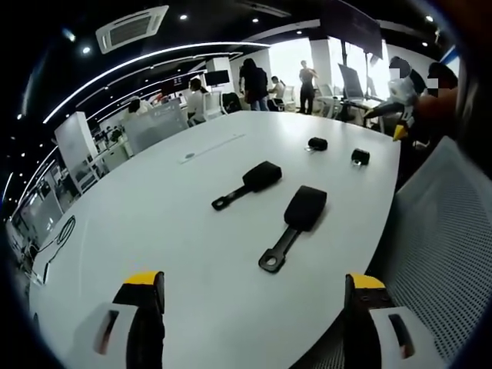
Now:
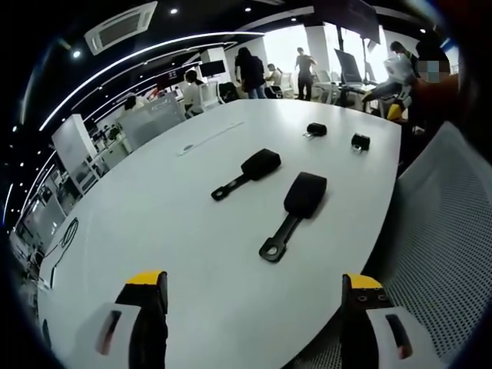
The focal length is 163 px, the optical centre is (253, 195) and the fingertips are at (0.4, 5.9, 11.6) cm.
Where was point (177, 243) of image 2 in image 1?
[176, 248]
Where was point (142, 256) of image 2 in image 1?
[139, 258]
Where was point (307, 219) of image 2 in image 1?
[307, 232]
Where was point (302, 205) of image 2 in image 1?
[302, 218]
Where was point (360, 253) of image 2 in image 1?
[358, 262]
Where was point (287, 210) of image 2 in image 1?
[287, 222]
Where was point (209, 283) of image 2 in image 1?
[206, 289]
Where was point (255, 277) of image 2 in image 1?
[253, 287]
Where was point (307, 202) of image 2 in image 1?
[307, 215]
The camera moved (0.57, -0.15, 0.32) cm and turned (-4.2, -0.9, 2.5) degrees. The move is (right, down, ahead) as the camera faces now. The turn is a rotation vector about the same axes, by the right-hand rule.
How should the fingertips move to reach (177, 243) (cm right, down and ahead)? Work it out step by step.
In image 1: (176, 248)
Lens distortion: too large to triangulate
Depth ≈ 24.8 cm
Right of the camera ≈ -12.9 cm
Down from the camera ≈ 8.2 cm
From the fingertips = (right, down, depth) - fingertips = (-12.9, 8.2, 24.8) - (0.4, 5.9, 11.6) = (-13.3, 2.3, 13.2) cm
Is that point where the fingertips would close? no
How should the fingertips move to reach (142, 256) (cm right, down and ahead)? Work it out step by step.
In image 1: (139, 258)
Lens distortion: too large to triangulate
Depth ≈ 23.6 cm
Right of the camera ≈ -20.7 cm
Down from the camera ≈ 11.3 cm
From the fingertips = (right, down, depth) - fingertips = (-20.7, 11.3, 23.6) - (0.4, 5.9, 11.6) = (-21.1, 5.4, 12.0) cm
Is that point where the fingertips would close? no
